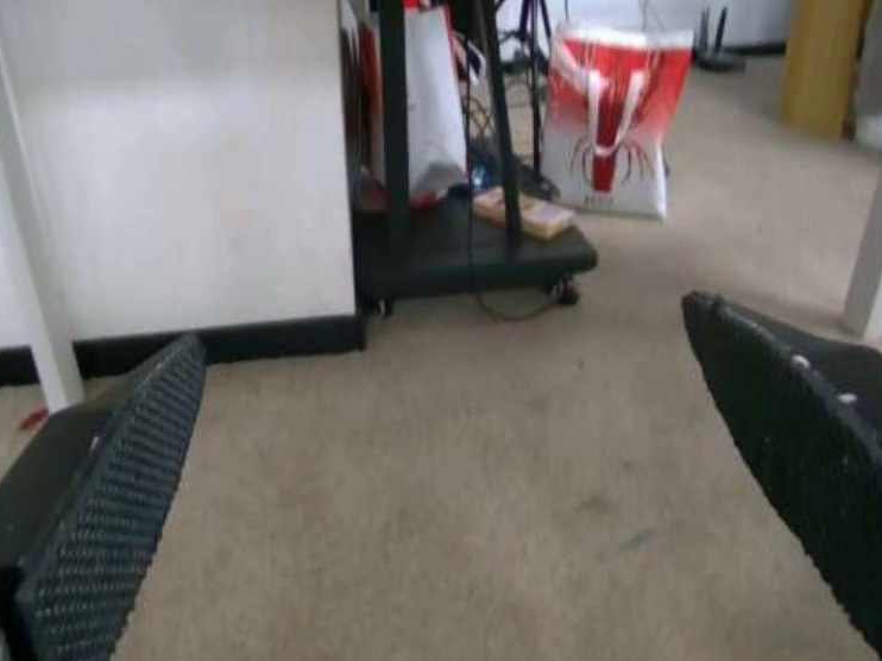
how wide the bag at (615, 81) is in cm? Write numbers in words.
Twenty-five centimetres
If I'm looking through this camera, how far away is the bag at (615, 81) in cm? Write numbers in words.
One hundred twenty-three centimetres
